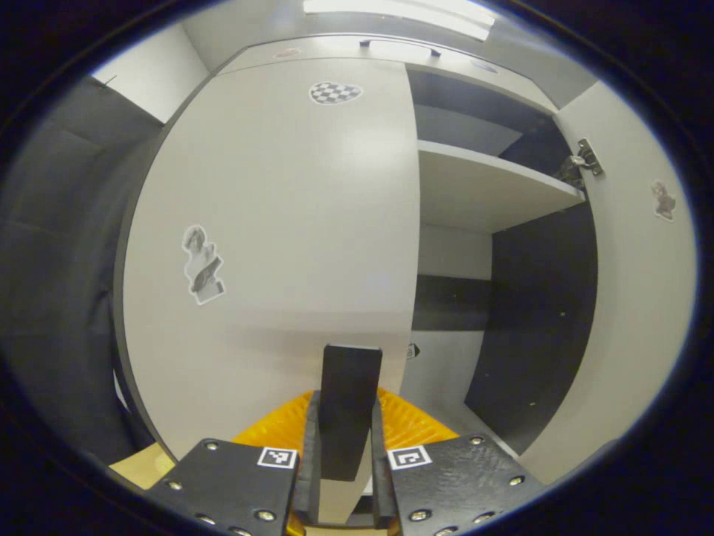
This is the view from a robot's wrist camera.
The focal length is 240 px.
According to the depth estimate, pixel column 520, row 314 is 12.2 in from the camera.
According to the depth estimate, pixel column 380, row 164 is 6.1 in from the camera.
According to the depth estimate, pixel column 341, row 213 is 5.9 in from the camera.
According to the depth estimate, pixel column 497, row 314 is 14.6 in from the camera.
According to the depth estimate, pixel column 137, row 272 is 5.7 in from the camera.
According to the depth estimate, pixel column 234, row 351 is 5.5 in from the camera.
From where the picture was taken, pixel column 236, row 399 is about 5.4 in away.
